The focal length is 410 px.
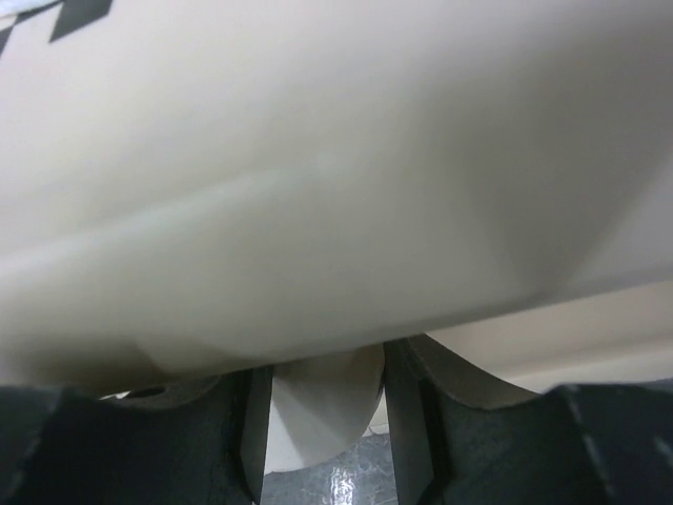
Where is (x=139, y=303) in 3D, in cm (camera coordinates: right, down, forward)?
(-3.1, 0.8, 6.4)

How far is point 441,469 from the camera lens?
6.7 centimetres

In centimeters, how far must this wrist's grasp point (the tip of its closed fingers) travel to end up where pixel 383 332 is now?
8.3

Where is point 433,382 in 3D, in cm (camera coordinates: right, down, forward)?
(1.9, 2.5, 7.8)

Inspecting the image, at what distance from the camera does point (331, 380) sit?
0.135 m

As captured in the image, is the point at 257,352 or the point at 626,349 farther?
the point at 626,349

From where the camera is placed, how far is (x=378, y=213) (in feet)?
0.180

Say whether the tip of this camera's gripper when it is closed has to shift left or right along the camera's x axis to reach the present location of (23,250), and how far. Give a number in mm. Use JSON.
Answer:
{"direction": "left", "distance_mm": 45}

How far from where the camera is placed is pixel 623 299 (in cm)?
20.2

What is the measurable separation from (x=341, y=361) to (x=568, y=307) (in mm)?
140

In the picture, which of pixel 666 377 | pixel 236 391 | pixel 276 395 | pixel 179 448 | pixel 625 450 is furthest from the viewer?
pixel 666 377

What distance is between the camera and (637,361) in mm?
191

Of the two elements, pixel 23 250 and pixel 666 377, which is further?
pixel 666 377

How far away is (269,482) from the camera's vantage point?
450mm

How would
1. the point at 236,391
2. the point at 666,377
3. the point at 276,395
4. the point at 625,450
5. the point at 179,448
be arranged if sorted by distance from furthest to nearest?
the point at 666,377
the point at 276,395
the point at 236,391
the point at 179,448
the point at 625,450

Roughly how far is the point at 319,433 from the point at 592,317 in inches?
5.97

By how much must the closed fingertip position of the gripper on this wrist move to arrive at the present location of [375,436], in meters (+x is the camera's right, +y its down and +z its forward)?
(0.045, 0.172, 0.283)

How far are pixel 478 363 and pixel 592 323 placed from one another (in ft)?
0.193

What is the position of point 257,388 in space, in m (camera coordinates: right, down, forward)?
(-0.020, 0.035, 0.105)

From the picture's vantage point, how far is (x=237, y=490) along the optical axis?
0.084 metres

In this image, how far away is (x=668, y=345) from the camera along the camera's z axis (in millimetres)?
189

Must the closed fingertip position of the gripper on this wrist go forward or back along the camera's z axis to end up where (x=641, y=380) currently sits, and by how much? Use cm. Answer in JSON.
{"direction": "forward", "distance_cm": 4.2}

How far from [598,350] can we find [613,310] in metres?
0.022

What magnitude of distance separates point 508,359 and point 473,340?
1.9cm

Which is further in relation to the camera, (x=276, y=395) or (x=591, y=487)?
(x=276, y=395)

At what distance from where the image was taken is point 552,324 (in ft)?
0.686
